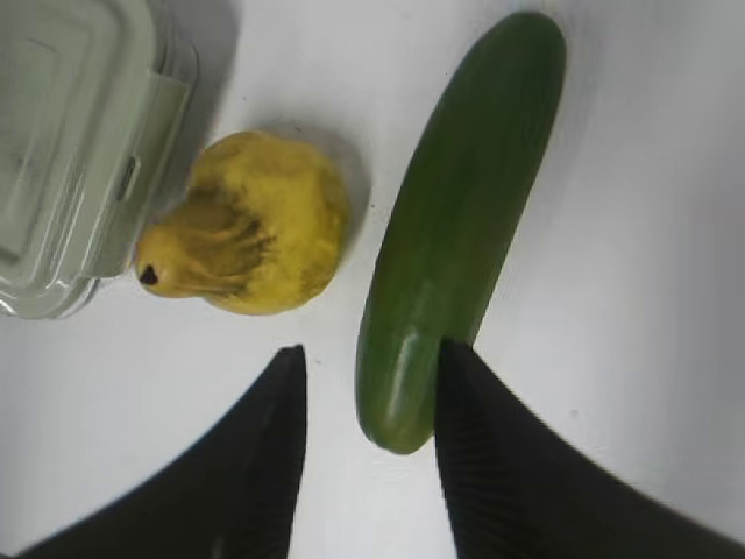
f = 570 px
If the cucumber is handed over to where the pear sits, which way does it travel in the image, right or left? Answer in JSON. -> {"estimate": "left"}
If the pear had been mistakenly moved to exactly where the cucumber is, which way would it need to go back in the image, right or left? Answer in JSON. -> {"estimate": "left"}
